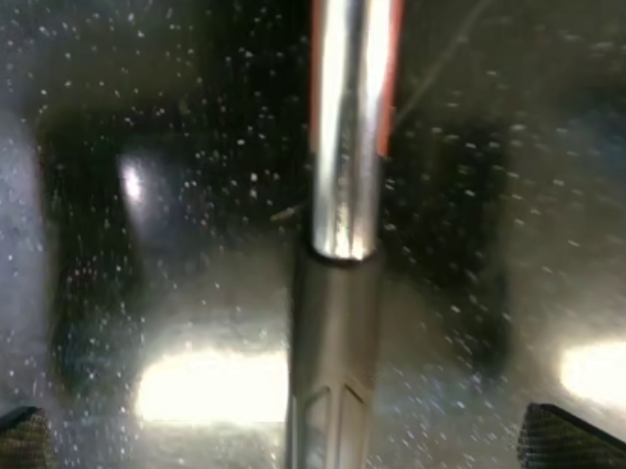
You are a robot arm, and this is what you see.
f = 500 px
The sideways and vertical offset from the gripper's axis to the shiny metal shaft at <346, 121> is 9mm right and 55mm up.
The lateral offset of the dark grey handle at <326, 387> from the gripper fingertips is 8mm right.
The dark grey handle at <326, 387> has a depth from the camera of 102mm.
